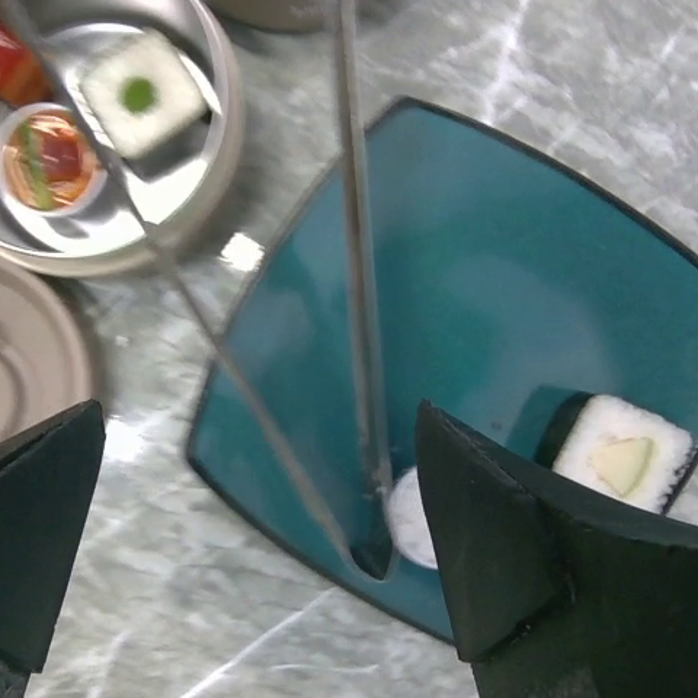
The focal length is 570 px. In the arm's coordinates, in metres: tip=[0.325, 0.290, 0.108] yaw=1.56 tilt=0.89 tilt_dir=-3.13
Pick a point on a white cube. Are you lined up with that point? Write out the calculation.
White cube: at (621, 451)
Going straight down, the gripper lands at: (269, 395)
Gap right in the picture ≈ 0.129 m
Gap up in the picture ≈ -0.020 m
Picture right, in the arm's axes = (cos(yaw), sin(yaw)) = (cos(1.56), sin(1.56)) = (0.011, 1.000)
Picture up, in the arm's axes = (-sin(yaw), cos(yaw)) = (-1.000, 0.011)
Move = gap right × picture right + gap up × picture up = 0.129 × (0.011, 1.000) + (-0.020) × (-1.000, 0.011) = (0.021, 0.129) m
New position = tip + move = (0.325, 0.290) + (0.021, 0.129) = (0.346, 0.419) m
Length of the move = √(0.021² + 0.129²) = 0.131 m
Lined up (within 0.02 m)? 0.131 ≥ 0.02, so no
